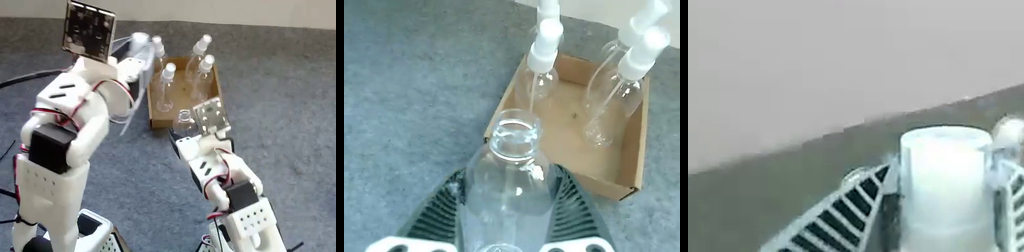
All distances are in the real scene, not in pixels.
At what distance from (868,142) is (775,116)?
0.093 m

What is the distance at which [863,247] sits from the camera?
0.361 ft

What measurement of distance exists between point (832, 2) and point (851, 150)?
0.150 meters

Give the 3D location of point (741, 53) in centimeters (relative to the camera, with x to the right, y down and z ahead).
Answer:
(-9.0, -5.8, 47.7)

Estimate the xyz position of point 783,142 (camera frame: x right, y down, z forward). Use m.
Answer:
(-0.065, 0.014, 0.544)

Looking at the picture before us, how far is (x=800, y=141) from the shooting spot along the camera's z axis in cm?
54.9

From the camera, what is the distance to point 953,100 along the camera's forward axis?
565 mm

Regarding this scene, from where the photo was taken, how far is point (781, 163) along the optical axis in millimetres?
552

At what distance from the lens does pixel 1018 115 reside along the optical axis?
56.7 centimetres

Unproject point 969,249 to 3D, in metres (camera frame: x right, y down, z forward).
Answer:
(0.025, 0.027, 0.128)

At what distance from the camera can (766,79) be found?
499 mm

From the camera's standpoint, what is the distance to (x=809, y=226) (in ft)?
0.379

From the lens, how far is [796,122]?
0.534 meters

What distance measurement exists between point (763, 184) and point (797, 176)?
30mm

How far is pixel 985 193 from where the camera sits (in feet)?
0.417
